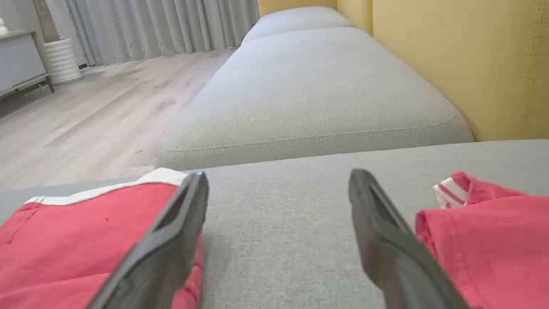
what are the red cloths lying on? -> a grey sofa seat
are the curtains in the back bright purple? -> no, they're grey
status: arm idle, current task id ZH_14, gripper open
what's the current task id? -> the current task id is ZH_14.
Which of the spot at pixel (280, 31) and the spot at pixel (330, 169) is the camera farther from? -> The spot at pixel (280, 31)
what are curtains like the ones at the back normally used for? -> they're used to cover a window for privacy and to block out light.
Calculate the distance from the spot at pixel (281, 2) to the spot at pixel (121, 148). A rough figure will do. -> About 1.7 m
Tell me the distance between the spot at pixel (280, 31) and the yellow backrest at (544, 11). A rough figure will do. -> About 1.3 m
